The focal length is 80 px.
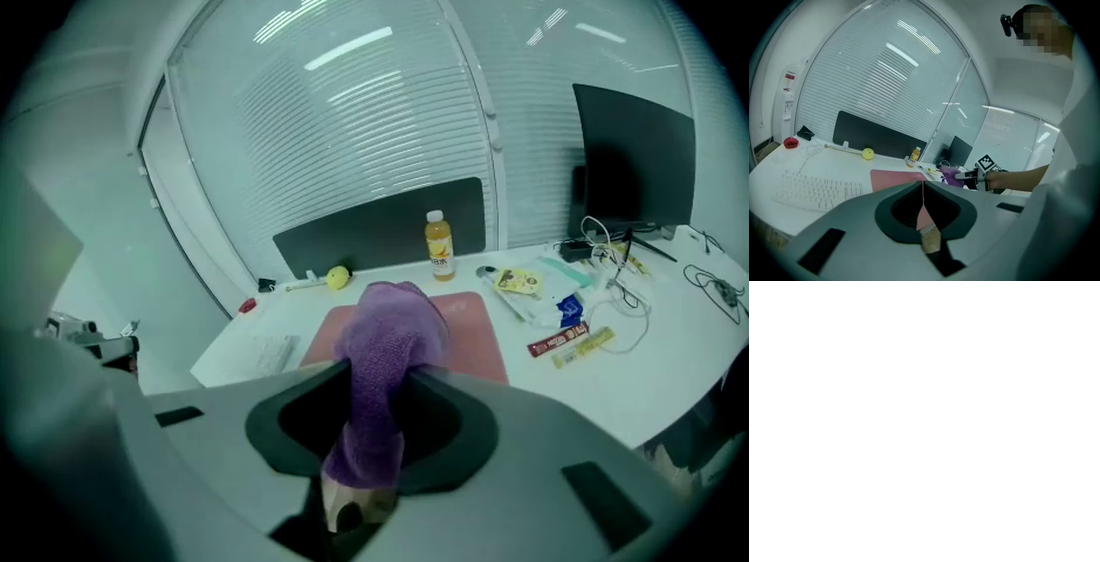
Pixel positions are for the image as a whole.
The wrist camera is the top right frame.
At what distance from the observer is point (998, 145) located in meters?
1.29

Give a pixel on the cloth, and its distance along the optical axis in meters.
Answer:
(950, 176), 0.366 meters

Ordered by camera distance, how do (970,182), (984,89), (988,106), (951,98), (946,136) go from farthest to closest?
(988,106) > (984,89) > (946,136) > (951,98) > (970,182)

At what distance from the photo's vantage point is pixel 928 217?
304mm

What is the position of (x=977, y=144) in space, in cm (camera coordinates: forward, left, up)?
(160.4, -116.9, -6.4)

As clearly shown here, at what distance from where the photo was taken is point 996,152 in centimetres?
129.8

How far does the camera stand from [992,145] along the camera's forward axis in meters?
1.38

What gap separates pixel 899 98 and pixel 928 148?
0.60 meters

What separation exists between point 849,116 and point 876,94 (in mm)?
225

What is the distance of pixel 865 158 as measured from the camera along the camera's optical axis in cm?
48.0

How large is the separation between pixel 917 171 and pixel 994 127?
1.80 meters

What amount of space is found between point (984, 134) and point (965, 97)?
1026mm

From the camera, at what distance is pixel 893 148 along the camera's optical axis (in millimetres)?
669

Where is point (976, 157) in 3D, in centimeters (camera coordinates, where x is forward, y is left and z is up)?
(156.3, -110.9, -34.2)

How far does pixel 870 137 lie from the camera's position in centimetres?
53.6

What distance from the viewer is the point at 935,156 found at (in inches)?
41.52

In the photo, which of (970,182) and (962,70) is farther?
(962,70)

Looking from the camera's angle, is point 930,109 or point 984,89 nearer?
point 930,109
